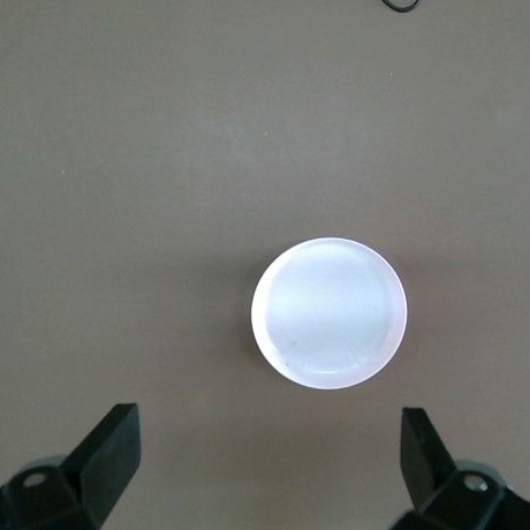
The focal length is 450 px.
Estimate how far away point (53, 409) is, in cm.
55.2
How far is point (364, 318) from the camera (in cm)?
54.9
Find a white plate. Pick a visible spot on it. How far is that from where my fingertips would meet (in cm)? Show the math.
Where the fingertips would meet: pixel (274, 417), depth ≈ 16.4 cm
White plate: pixel (330, 311), depth ≈ 54.6 cm
Forward = object depth - fingertip depth = 54.6 - 16.4 = 38.2 cm
Right of the fingertips ≈ 4.3 cm
Down from the fingertips ≈ 0.9 cm
Distance = √(forward² + right² + down²) = √(38.2² + 4.3² + 0.9²) = 38.5 cm
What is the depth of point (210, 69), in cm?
50.9
